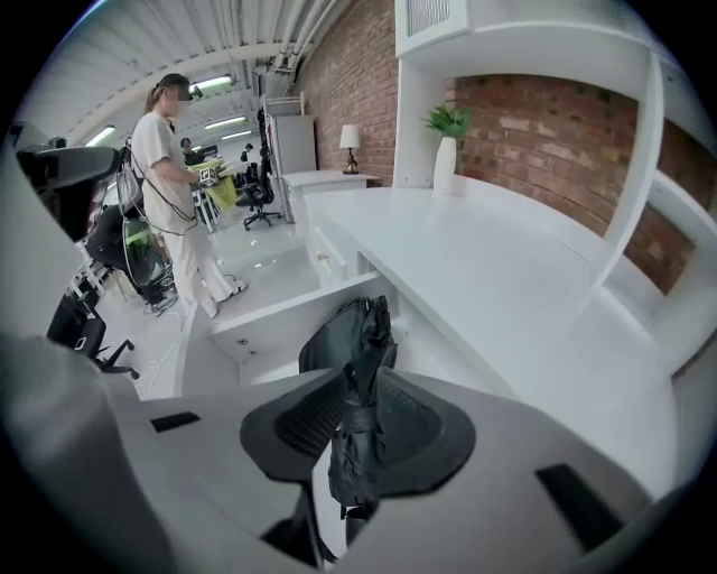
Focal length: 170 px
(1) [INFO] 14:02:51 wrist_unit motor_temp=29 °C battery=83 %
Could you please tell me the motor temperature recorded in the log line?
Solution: 29 °C
(2) Can you tell me whether the surface at x=475, y=234 or the black folded umbrella seen at x=355, y=338 is closer to the camera?
Solution: Looks like the black folded umbrella seen at x=355, y=338.
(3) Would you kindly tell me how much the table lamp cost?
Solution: I can't tell from a photo.
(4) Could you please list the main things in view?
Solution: There is a black folded umbrella in a gripper, a white desk with an open drawer, a white vase with a green plant, a lamp, office chairs, a brick wall and people in the background.
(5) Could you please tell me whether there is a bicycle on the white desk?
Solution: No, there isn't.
